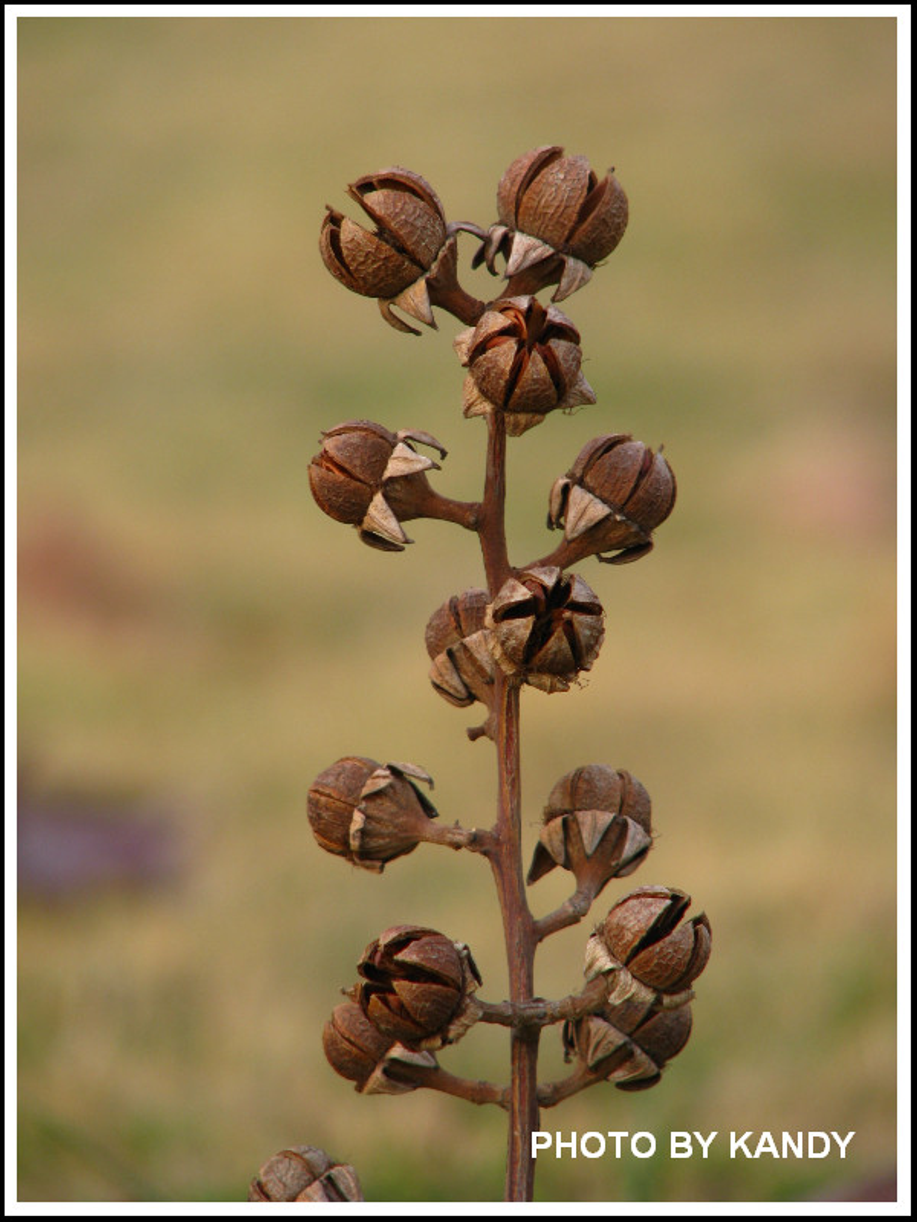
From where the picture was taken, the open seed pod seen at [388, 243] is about 19.5 cm away.
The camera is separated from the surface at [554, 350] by 18.7 cm.
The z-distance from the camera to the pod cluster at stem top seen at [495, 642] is 18.9 cm.
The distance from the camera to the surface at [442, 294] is 20.0 cm.
